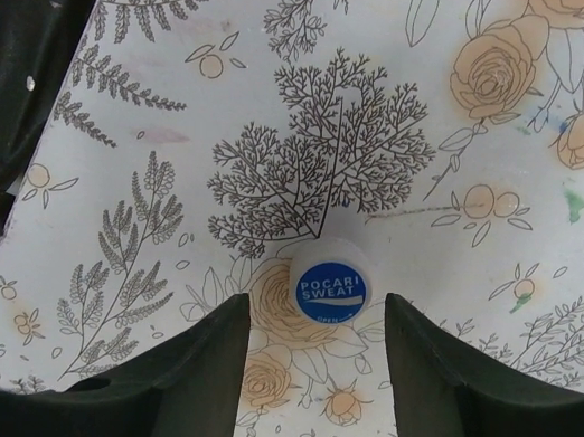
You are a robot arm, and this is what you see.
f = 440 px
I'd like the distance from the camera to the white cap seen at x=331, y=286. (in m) approx. 0.152 m
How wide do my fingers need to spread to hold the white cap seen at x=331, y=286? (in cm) approx. 2.8 cm
